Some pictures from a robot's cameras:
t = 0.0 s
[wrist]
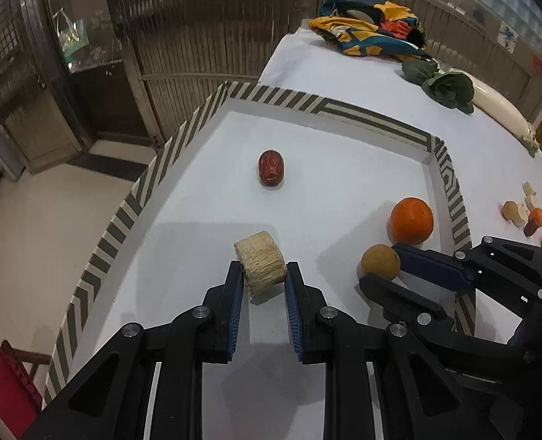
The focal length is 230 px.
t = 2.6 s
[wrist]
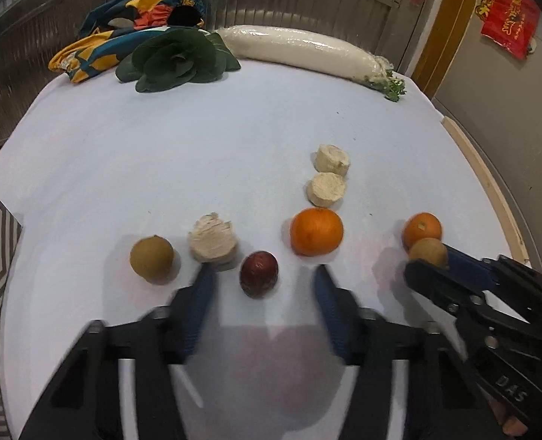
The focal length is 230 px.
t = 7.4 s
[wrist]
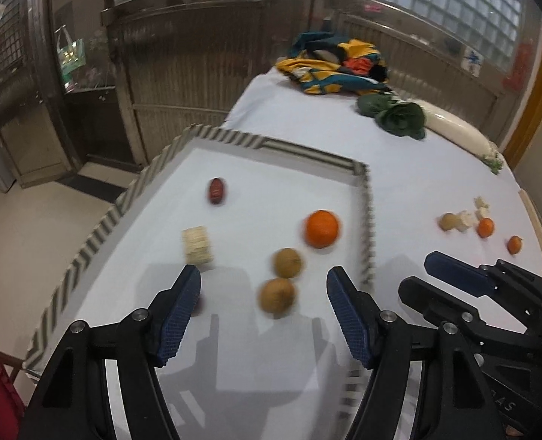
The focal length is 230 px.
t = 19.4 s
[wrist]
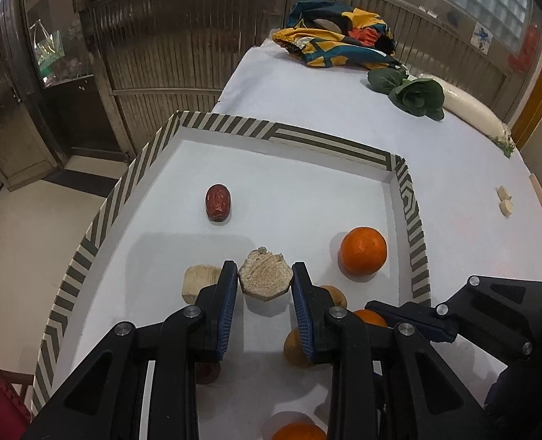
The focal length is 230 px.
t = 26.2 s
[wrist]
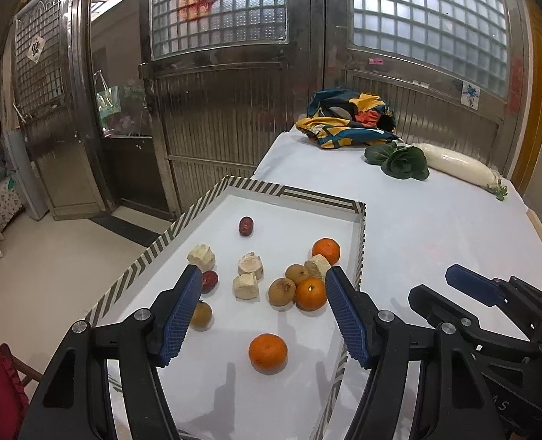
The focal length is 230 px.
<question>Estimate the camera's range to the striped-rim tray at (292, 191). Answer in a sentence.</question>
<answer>From the lens, the striped-rim tray at (292, 191) is about 13.7 inches away.</answer>
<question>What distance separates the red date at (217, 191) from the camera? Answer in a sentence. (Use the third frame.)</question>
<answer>The image puts the red date at (217, 191) at a depth of 8.9 inches.</answer>
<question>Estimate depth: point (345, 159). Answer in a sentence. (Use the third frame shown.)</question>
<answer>The estimated depth of point (345, 159) from the camera is 9.9 inches.</answer>
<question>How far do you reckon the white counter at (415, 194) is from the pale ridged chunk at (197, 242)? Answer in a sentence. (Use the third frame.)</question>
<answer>As the crow flies, the white counter at (415, 194) to the pale ridged chunk at (197, 242) is 11.5 inches.</answer>
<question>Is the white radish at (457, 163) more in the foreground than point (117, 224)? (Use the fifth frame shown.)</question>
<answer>yes</answer>
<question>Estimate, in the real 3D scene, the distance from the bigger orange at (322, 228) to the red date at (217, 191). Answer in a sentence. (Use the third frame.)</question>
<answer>The segment joining the bigger orange at (322, 228) and the red date at (217, 191) has a length of 4.3 inches.</answer>
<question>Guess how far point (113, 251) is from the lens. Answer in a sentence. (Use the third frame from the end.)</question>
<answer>The distance between the lens and point (113, 251) is 7.1 inches.</answer>
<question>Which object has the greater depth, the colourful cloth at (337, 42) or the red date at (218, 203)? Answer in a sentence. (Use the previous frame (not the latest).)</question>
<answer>Of the colourful cloth at (337, 42) and the red date at (218, 203), the one with the larger depth is the colourful cloth.</answer>
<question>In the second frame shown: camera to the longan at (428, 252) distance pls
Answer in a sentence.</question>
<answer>From where the picture was taken, the longan at (428, 252) is about 4.5 inches away.</answer>
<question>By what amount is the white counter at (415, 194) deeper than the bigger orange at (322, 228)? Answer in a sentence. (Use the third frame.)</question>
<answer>The depth offset of the white counter at (415, 194) relative to the bigger orange at (322, 228) is 3.5 inches.</answer>
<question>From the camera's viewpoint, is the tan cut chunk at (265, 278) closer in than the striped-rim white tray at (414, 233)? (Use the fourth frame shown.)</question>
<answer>yes</answer>
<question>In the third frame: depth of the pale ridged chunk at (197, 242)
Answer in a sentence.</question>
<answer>The pale ridged chunk at (197, 242) appears at a camera distance of 6.7 inches.</answer>
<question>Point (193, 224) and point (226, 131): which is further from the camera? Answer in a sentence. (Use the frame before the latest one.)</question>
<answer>Of point (193, 224) and point (226, 131), the more remote from the camera is point (226, 131).</answer>
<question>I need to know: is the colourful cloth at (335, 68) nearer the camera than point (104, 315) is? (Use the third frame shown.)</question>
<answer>no</answer>
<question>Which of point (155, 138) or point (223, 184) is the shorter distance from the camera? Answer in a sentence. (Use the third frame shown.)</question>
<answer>Out of point (155, 138) and point (223, 184), closest to the camera is point (223, 184).</answer>
